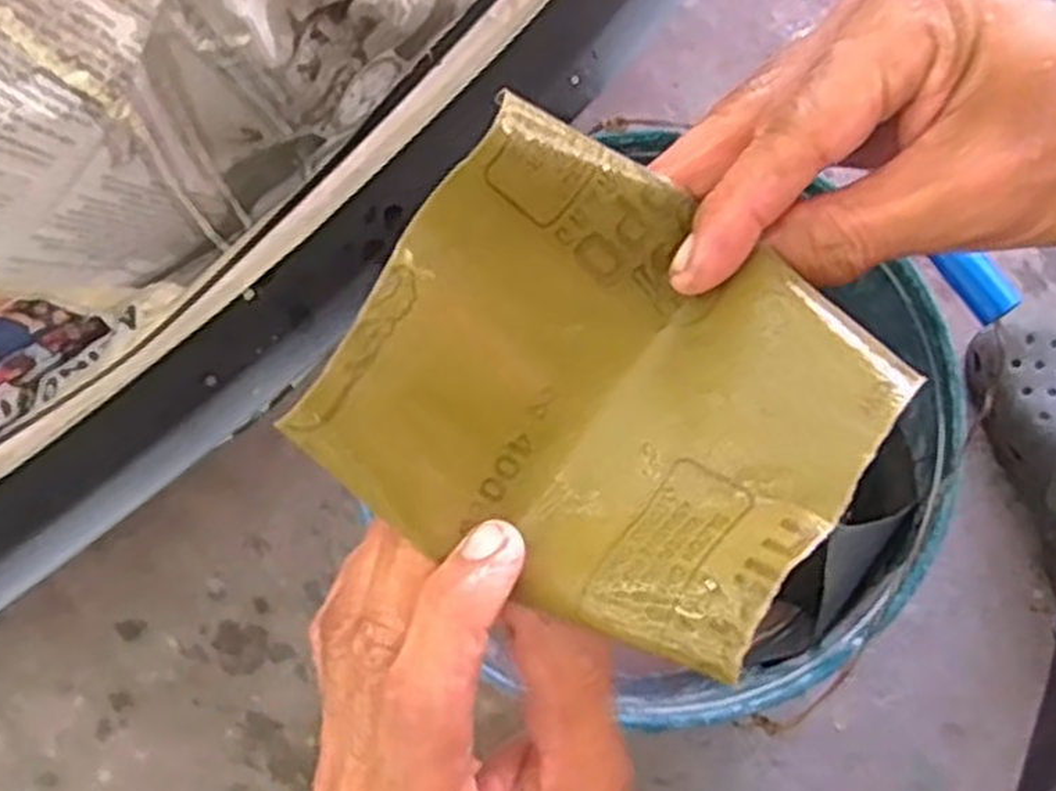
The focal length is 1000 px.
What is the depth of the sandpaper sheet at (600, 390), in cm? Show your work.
Opposite edges: (393, 248), (830, 535)
True size ≈ 12.9 cm
Size in pixels = √((830 - 393)² + (535 - 248)²) = 523 px
Distance = focal length × true size / size in pixels = 1000 × 12.9 / 523 = 24.7 cm
